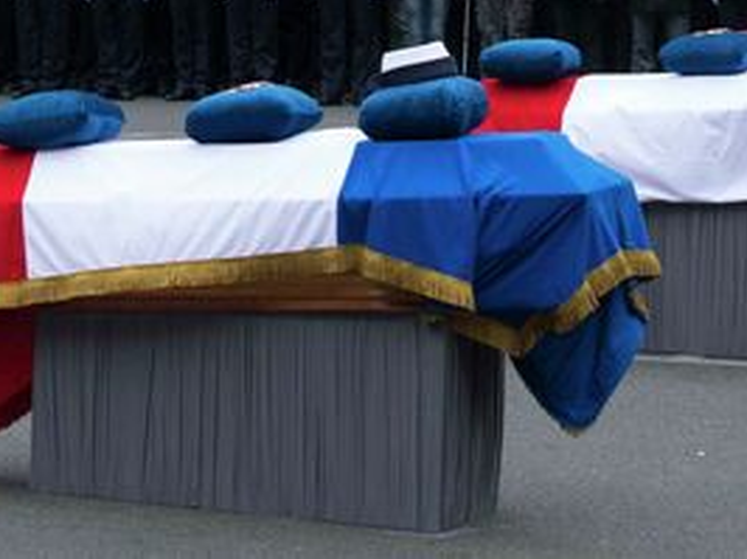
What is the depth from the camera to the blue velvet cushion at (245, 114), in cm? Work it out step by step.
Edge pixels: (185, 115), (322, 111)
Real span across the view ~ 34.5 cm
Apparent span = sqrt((322 - 185)**2 + (115 - 111)**2) = 137 px
Focal length ~ 3610 px
Distance from the camera = focal length * real span / apparent span = 3610 * 34.5 / 137 = 909.1 cm
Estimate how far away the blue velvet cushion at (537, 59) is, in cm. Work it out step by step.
Edge pixels: (478, 62), (583, 62)
Real span across the view ~ 32.9 cm
Apparent span = 583 - 478 = 105 px
Distance from the camera = focal length * real span / apparent span = 3610 * 32.9 / 105 = 1131.1 cm
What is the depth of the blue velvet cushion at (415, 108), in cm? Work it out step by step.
Edge pixels: (358, 123), (488, 102)
Real span across the view ~ 32.0 cm
Apparent span = sqrt((488 - 358)**2 + (123 - 102)**2) = 132 px
Distance from the camera = focal length * real span / apparent span = 3610 * 32.0 / 132 = 875.2 cm
